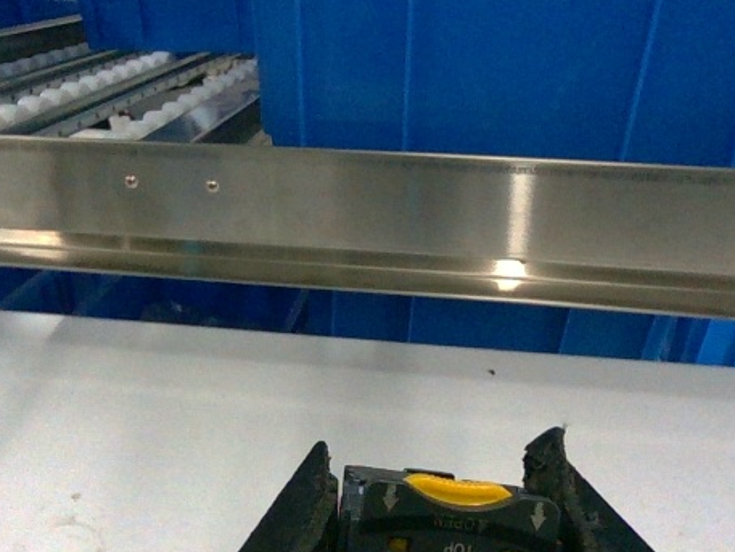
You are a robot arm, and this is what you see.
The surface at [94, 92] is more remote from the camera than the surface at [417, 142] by 12.9 inches.
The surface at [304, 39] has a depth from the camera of 15.4 inches.
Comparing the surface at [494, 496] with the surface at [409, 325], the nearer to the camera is the surface at [494, 496].
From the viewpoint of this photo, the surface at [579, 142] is 15.7 inches away.
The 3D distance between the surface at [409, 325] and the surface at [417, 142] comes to 17.2 inches.
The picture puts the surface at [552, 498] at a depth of 3.1 inches.
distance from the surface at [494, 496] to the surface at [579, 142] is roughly 13.9 inches
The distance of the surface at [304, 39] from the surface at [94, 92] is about 17.6 inches.
